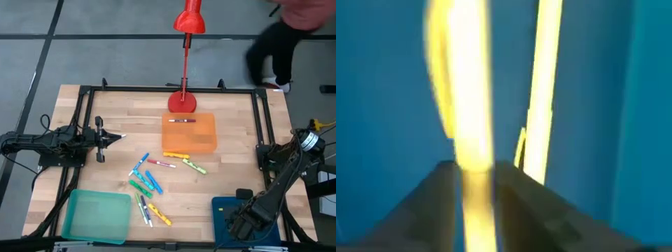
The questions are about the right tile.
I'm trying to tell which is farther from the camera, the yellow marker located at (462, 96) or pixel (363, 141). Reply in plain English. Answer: Of the yellow marker located at (462, 96) and pixel (363, 141), the camera is farther from pixel (363, 141).
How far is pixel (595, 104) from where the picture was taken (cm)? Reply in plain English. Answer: Pixel (595, 104) sits 17.6 cm from the camera.
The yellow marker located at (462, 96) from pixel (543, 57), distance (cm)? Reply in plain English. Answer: The vector from the yellow marker located at (462, 96) to pixel (543, 57) has a length of 7.0 cm.
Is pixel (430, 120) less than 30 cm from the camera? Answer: Yes.
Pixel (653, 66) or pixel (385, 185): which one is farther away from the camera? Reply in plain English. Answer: For pixel (653, 66) versus pixel (385, 185), the deeper object is pixel (385, 185).
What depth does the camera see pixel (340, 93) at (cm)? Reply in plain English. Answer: Pixel (340, 93) lies at roughly 16.1 cm from the camera.
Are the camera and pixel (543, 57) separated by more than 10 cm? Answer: Yes.
